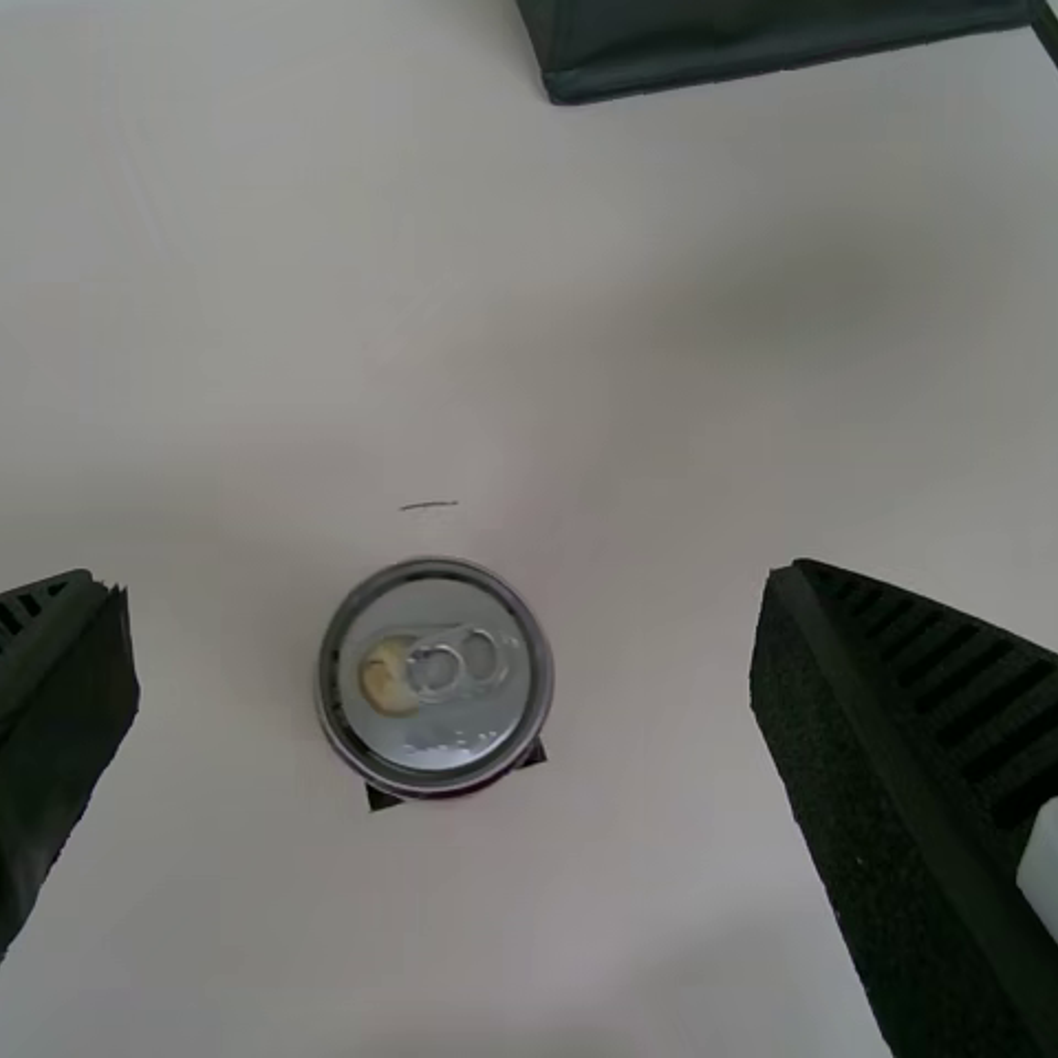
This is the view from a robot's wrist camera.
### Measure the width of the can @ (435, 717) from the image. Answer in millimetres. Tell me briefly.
Approximately 94 mm.

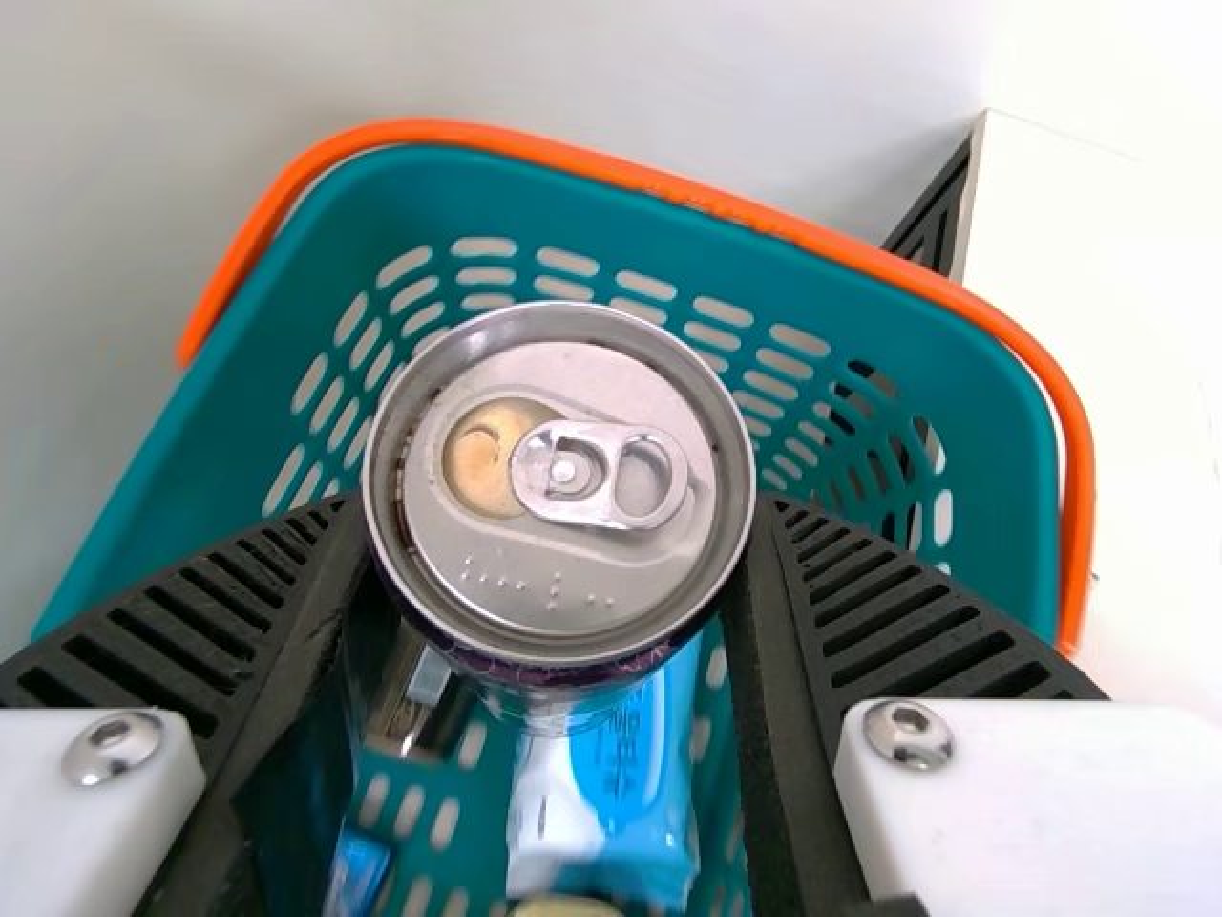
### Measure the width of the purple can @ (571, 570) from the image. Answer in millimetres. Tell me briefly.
Approximately 56 mm.

